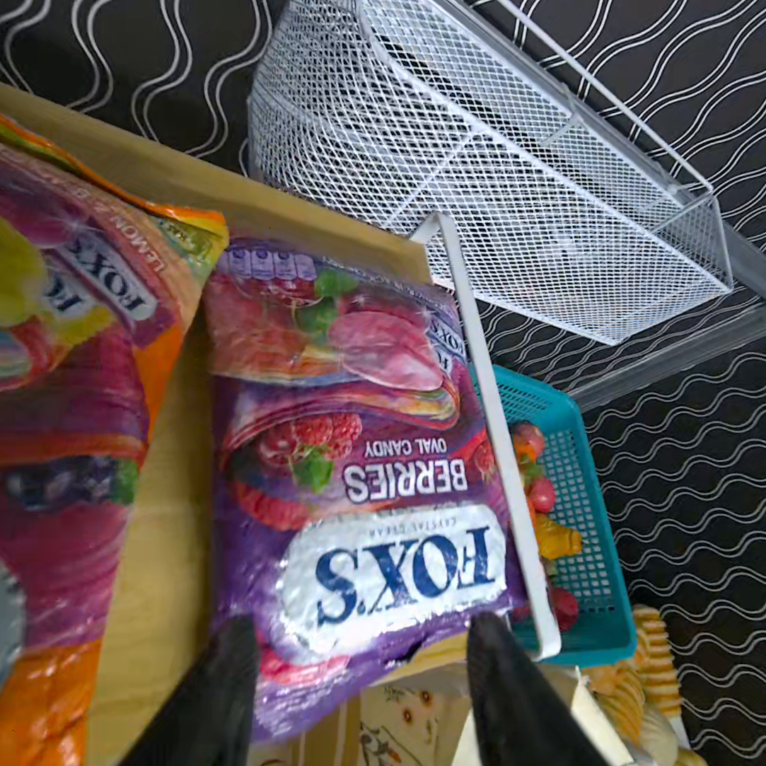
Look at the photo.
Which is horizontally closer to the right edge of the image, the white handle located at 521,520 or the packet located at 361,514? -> the white handle
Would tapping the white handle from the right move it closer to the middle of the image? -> yes
